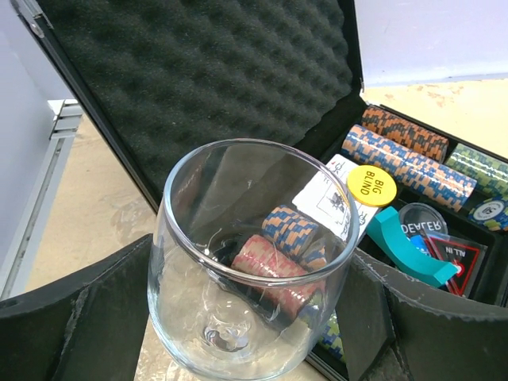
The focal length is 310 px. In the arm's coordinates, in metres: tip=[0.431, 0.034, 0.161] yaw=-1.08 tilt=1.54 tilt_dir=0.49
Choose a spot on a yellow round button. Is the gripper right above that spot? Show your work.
Yellow round button: at (371, 186)
Where the gripper would land: (244, 260)
Offset right in the image ~ 0.120 m
Offset up in the image ~ 0.129 m
Image right, in the arm's axes = (cos(yaw), sin(yaw)) = (cos(-1.08), sin(-1.08)) = (0.471, -0.882)
Image up, in the arm's axes = (-sin(yaw), cos(yaw)) = (0.882, 0.471)
Move = offset right * image right + offset up * image up = 0.120 * (0.471, -0.882) + 0.129 * (0.882, 0.471) = (0.170, -0.045) m
Goal = tip + move = (0.431, 0.034) + (0.170, -0.045) = (0.601, -0.011) m
Length of the move = sqrt(0.170**2 + (-0.045)**2) = 0.176 m
Lined up (within 0.02 m)? 0.176 >= 0.02, so no
